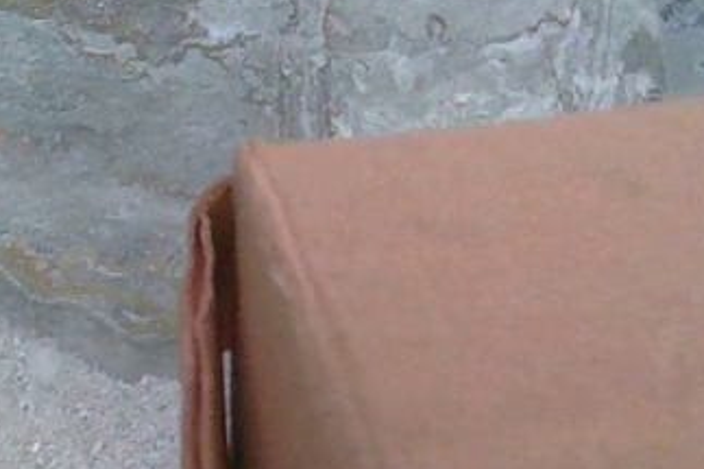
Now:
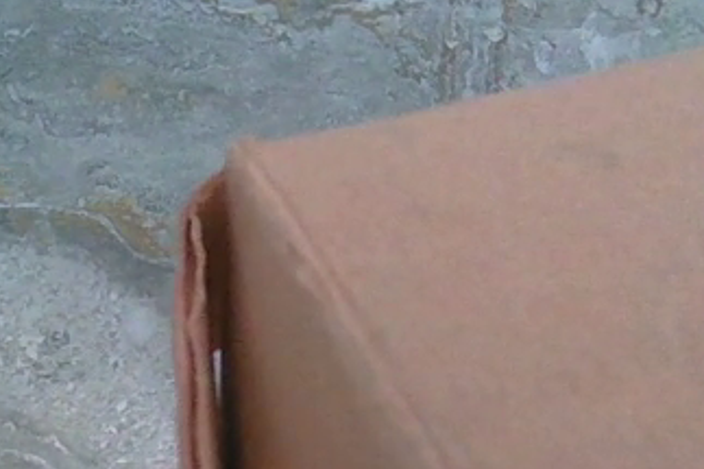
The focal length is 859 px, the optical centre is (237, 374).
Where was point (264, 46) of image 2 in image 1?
[128, 84]
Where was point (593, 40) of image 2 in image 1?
[397, 61]
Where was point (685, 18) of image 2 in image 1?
[464, 37]
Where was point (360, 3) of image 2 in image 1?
[207, 38]
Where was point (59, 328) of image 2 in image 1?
out of view
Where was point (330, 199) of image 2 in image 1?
moved
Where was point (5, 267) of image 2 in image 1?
out of view
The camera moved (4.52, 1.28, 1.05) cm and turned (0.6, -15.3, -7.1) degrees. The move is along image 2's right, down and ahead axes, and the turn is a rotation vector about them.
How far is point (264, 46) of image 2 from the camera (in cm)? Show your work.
Same point in image 1: (128, 84)
Lens distortion: small
Corrected for the turn = (128, 84) rotated by (-0.6, 15.3, 7.1) degrees = (395, 95)
Disparity in x = 395 - 264 = 131 px
Pixels from centre = 395 - 237 = 158 px
Depth = (focal length · move right - pixels from centre · move ahead) / disparity = (859 · 4.52 - 158 · 1.05) / 131 = (3882.68 - 165.9) / 131 = 3716.78 / 131 = 28.4 cm
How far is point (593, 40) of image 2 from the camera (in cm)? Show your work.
Same point in image 1: (397, 61)
Lens distortion: small
Corrected for the turn = (397, 61) rotated by (-0.6, 15.3, 7.1) degrees = (694, 80)
Disparity in x = 694 - 593 = 101 px
Pixels from centre = 694 - 237 = 457 px
Depth = (focal length · move right - pixels from centre · move ahead) / disparity = (859 · 4.52 - 457 · 1.05) / 101 = (3882.68 - 479.85) / 101 = 3402.83 / 101 = 33.7 cm
